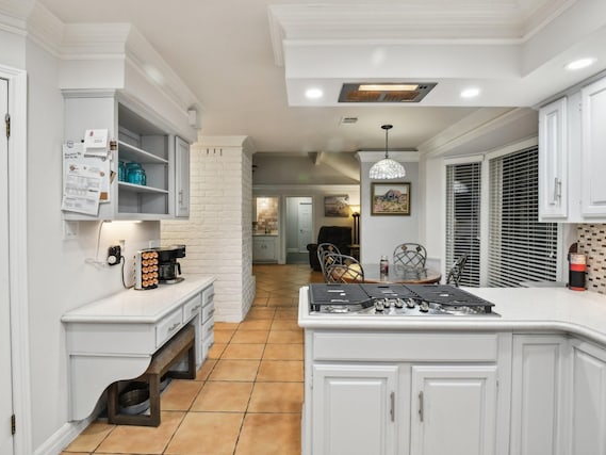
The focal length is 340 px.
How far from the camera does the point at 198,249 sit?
4.31 meters

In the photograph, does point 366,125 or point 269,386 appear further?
point 366,125

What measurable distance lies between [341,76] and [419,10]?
1.60 ft

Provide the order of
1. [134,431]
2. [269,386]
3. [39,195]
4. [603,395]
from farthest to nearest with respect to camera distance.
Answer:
[269,386], [134,431], [39,195], [603,395]

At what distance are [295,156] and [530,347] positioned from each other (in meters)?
7.96

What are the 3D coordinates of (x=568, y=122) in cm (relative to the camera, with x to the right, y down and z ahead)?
(155, -62, 201)

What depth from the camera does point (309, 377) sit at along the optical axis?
158cm

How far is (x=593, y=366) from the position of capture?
149 cm

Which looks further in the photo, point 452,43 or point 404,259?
point 404,259

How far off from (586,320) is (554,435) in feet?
1.84

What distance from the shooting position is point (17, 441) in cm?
170

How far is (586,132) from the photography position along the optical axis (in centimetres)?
188

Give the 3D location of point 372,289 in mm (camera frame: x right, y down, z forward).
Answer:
(415, 370, 2054)

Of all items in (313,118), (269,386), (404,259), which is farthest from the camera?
(404,259)

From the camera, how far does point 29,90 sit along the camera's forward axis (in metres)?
1.72

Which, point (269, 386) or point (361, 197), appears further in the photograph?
point (361, 197)

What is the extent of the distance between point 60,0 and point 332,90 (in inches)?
57.1

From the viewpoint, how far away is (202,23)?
1877mm

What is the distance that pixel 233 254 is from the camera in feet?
14.1

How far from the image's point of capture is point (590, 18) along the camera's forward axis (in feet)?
4.65

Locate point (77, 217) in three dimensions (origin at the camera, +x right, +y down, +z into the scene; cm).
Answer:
(-131, -6, 196)

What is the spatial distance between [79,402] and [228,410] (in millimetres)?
907

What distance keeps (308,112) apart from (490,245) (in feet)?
8.71
